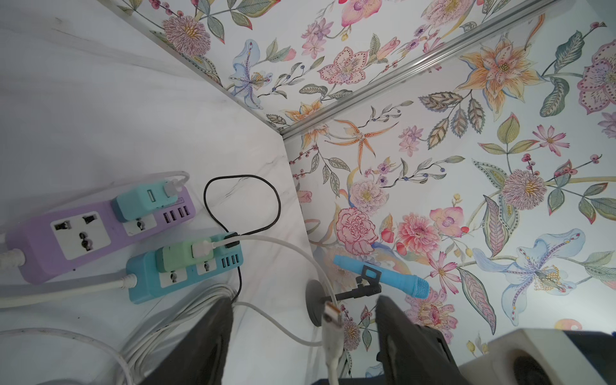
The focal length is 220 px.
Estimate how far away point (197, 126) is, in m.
0.417
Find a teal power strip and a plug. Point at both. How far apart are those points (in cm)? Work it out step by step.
Teal power strip: pixel (157, 284), depth ≈ 23.4 cm
Plug: pixel (135, 203), depth ≈ 20.9 cm
Offset across the image ≈ 8.3 cm
Depth offset = 23.4 - 20.9 = 2.5 cm
Distance = √(offset across the image² + depth offset²) = √(8.3² + 2.5²) = 8.7 cm
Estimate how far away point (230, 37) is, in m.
0.473
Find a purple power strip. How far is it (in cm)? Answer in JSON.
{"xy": [54, 242], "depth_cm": 17.6}
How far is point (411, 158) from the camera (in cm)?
70.3
